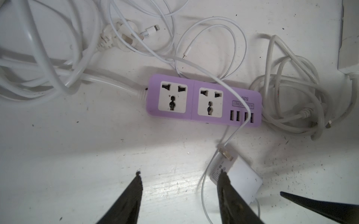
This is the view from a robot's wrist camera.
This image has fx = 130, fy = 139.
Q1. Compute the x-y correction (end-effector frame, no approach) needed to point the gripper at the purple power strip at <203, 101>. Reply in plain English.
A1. 3.4 cm to the right and 2.3 cm up to line up with the purple power strip at <203, 101>.

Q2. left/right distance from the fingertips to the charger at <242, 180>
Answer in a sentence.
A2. That's 8.7 cm to the right.

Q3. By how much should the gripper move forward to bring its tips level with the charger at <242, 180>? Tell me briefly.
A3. The charger at <242, 180>: 4.8 cm.

